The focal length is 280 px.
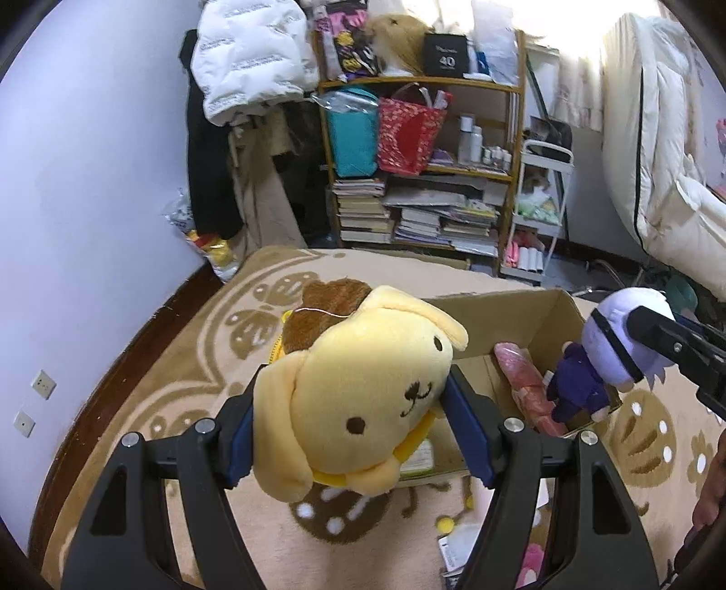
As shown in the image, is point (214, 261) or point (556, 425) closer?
point (556, 425)

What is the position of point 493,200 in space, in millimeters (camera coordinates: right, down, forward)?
(518, -370, 950)

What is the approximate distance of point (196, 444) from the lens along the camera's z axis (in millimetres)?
63

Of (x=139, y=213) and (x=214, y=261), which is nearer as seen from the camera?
(x=139, y=213)

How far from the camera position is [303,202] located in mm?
1160

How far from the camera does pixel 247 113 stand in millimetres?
699

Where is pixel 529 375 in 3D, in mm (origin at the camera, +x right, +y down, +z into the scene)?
(184, 86, 254)

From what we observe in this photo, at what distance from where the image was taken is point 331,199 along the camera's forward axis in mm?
1060

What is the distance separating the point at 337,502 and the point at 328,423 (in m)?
0.209

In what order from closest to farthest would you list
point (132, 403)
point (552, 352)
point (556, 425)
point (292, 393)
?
point (292, 393) < point (556, 425) < point (552, 352) < point (132, 403)

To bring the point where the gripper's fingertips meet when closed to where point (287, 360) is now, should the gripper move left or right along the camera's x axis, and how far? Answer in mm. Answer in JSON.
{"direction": "left", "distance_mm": 25}

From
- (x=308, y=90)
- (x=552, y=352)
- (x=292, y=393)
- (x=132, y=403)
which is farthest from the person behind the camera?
(x=308, y=90)

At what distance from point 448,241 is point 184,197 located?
42.85 inches

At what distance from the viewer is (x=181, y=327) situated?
3.561 ft

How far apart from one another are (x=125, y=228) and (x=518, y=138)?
142.9 centimetres

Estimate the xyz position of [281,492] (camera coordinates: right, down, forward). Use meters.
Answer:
(-0.028, 0.070, 0.079)

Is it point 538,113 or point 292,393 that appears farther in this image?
point 538,113

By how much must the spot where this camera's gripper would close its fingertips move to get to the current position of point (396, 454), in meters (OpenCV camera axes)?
(0.015, 0.026, -0.036)

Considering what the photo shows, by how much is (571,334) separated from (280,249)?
0.551 m

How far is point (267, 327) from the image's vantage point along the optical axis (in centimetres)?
40.6

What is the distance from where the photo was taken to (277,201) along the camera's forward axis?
1011 mm

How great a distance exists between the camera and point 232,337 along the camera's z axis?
0.395 m

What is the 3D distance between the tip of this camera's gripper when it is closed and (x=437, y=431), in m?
0.188

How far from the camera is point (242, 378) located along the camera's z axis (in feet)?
1.071

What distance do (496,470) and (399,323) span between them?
0.062m

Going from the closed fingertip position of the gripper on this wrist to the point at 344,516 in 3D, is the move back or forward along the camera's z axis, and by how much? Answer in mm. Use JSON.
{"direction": "forward", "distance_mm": 77}

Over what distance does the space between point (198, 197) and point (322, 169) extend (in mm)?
506
